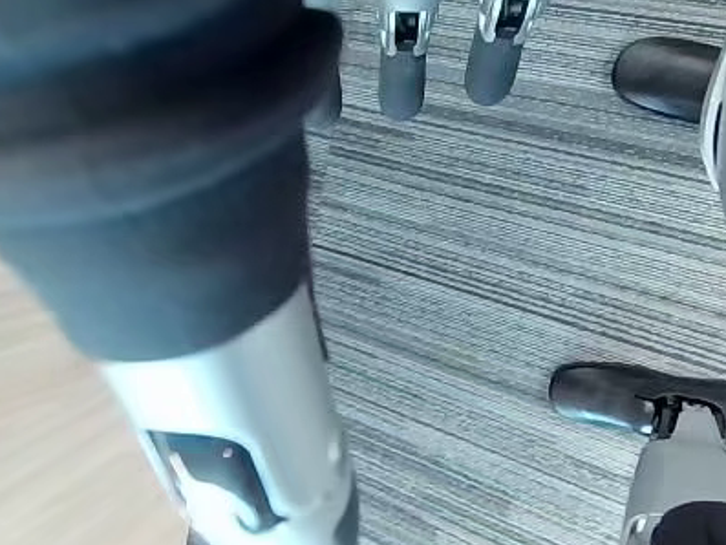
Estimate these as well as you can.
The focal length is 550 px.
(1) In this picture, how far from the camera is point 240,390, in millimeters?
Solution: It's about 66 millimeters away.
(2) Point 518,363: less than 500 millimeters from camera? Answer yes or no.
Solution: no
(3) camera to point 288,441 distance pls
Use millimeters.
Solution: Approximately 73 millimeters.
(4) Can you tell me whether point 0,505 or point 408,324 is closer to the camera?
Solution: It's point 0,505.
(5) Estimate the distance from the camera to point 650,224. Use millimeters.
Solution: 566 millimeters from the camera.
(6) How far does point 620,59 lie from the point of view of this shot, in millimeters?
Solution: Estimated at 519 millimeters.
(7) what is distance between point 650,224 and point 0,505
Use millimeters.
Solution: Looks like 678 millimeters.
